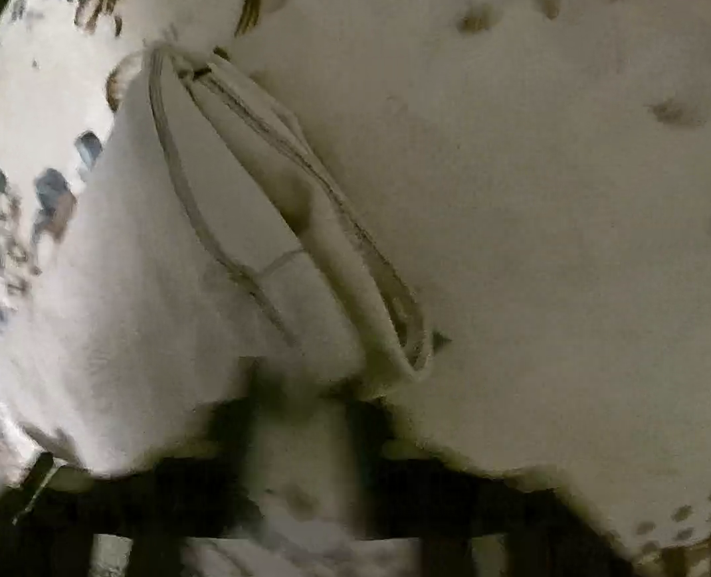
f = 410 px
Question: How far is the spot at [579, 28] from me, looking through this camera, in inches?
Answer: Around 4.2 inches.

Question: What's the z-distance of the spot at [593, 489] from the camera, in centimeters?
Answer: I'd say 14.9 centimeters.

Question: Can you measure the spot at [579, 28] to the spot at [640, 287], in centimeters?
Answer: Around 9.4 centimeters.

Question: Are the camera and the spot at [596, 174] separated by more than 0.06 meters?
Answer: Yes.

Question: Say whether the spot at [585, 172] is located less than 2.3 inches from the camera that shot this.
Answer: No.

